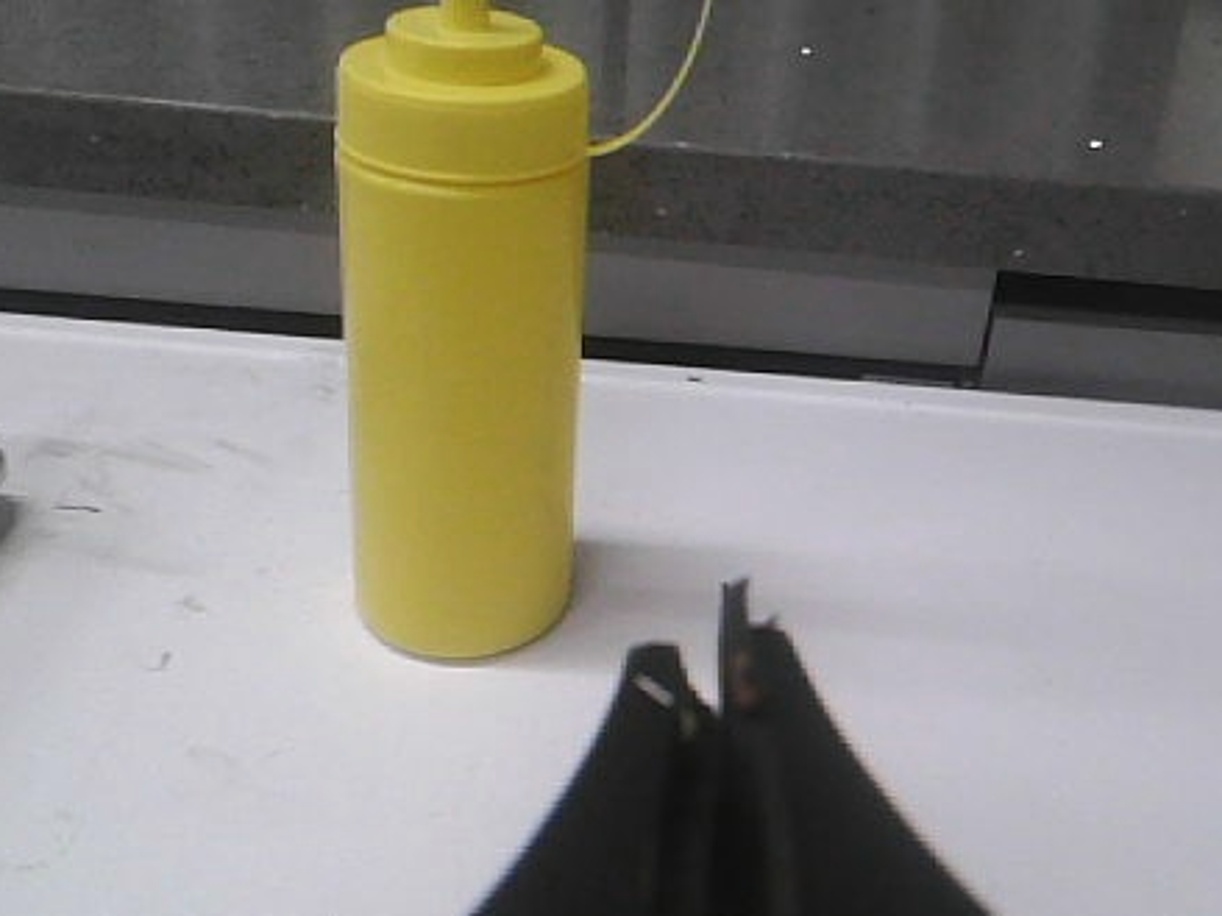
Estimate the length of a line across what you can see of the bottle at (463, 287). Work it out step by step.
True size ~ 17.5 cm
Edge pixels: (381, 639), (526, 21)
Size in pixels = sqrt((526 - 381)**2 + (639 - 21)**2) = 635 px
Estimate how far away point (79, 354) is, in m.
0.528
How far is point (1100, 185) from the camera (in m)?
0.512
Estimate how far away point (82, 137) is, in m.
0.513
